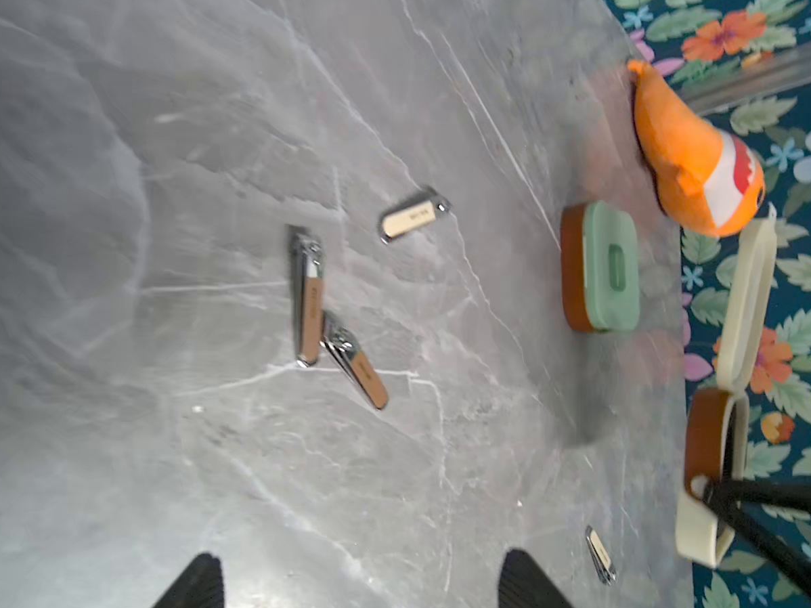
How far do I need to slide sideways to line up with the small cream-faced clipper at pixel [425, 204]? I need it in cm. 3.3 cm right
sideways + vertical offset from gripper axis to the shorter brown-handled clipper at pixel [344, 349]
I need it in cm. 1.3 cm left, then 2.7 cm down
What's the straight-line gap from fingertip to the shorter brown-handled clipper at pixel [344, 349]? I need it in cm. 13.6 cm
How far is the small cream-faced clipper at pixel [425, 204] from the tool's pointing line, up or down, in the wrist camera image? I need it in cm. 2.1 cm up
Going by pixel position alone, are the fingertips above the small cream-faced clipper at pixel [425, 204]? no
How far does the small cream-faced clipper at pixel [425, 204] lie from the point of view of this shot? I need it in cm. 27.3 cm
